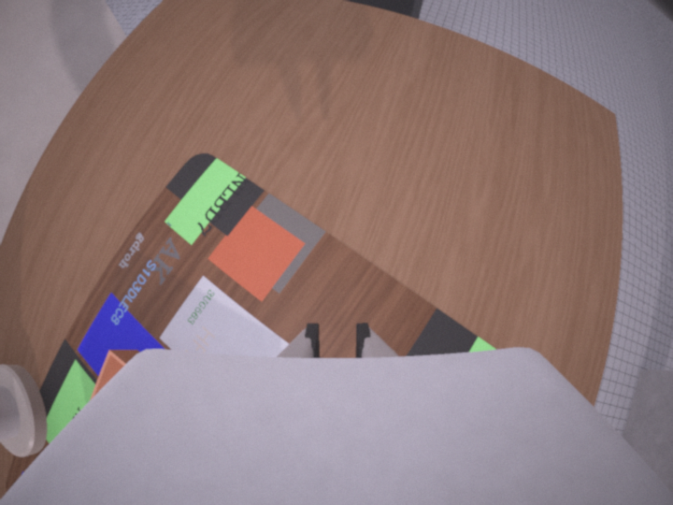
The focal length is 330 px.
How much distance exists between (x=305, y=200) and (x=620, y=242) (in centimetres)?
29.1

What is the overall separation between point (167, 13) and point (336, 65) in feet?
0.834

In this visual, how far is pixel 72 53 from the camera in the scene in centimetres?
36.9

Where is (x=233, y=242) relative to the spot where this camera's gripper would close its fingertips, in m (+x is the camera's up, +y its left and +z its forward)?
(0.046, 0.075, 0.093)

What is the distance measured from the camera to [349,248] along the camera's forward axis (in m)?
0.229

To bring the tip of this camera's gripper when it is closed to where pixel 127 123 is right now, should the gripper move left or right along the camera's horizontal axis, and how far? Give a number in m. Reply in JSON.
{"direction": "left", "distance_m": 0.203}

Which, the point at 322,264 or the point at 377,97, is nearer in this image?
the point at 322,264

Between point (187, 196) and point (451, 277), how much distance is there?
0.208m

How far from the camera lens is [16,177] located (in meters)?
0.361

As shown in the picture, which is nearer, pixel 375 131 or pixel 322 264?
pixel 322 264

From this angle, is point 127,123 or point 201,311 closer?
point 201,311

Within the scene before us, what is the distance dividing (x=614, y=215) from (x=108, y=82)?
0.547 m

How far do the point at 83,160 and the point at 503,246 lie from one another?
1.268 ft

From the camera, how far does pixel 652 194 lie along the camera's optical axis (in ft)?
3.625

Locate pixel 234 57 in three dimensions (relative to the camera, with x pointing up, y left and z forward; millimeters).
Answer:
(192, 101, 277)

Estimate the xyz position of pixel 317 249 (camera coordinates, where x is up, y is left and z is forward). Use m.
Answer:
(0.002, 0.013, 0.228)

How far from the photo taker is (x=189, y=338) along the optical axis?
0.212 metres

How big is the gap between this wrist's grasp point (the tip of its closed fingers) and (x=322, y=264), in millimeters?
95

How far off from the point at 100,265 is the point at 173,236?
7.5 centimetres

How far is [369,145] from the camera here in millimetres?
250

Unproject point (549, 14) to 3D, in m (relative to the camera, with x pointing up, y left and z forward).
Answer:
(1.520, -1.359, 1.415)

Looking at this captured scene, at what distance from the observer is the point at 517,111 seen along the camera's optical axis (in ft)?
0.861

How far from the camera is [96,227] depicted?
0.233m

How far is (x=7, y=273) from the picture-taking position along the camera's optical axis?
22.2 cm
